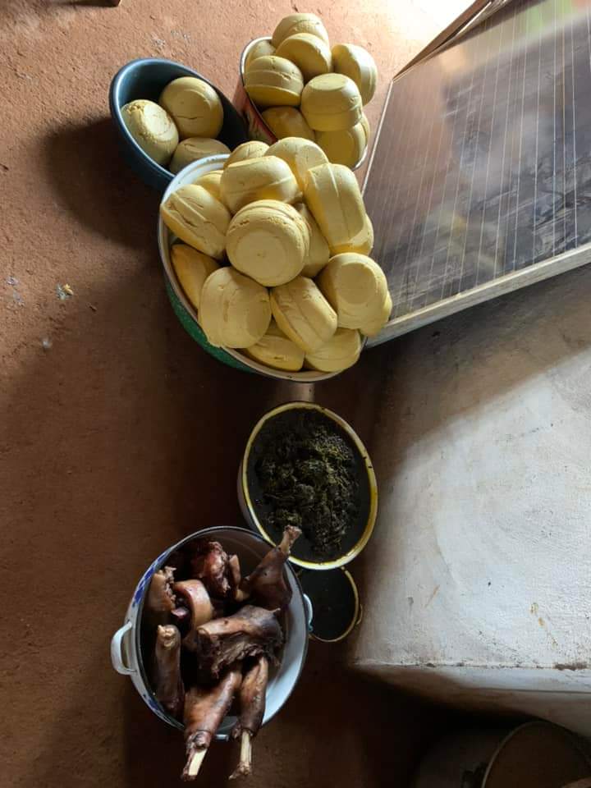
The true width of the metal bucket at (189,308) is 0.36 m.
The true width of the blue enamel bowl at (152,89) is 0.27 m.
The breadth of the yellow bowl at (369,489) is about 0.24 m.
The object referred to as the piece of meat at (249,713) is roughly 0.16 m long.
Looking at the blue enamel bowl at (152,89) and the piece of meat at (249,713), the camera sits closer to the piece of meat.
